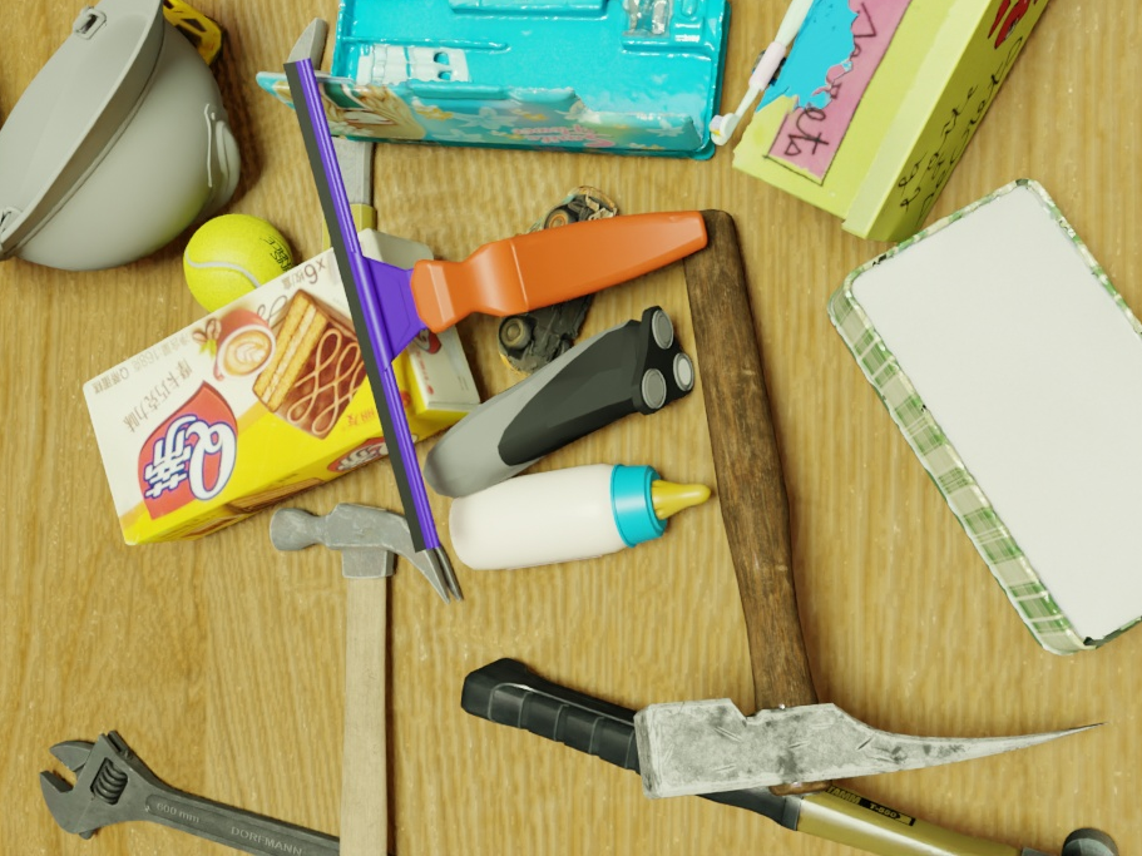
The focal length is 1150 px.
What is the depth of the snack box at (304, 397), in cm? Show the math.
Opposite edges: (109, 487), (457, 330)
Physical size across the line of sight ≈ 22.5 cm
Size in pixels = √((457 - 109)² + (487 - 330)²) = 382 px
Depth = focal length · physical size / size in pixels = 1150 · 22.5 / 382 = 67.7 cm
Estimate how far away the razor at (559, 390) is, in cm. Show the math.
Opposite edges: (424, 477), (680, 345)
Physical size across the line of sight ≈ 15.7 cm
Size in pixels = √((680 - 424)² + (477 - 345)²) = 288 px
Depth = focal length · physical size / size in pixels = 1150 · 15.7 / 288 = 62.7 cm
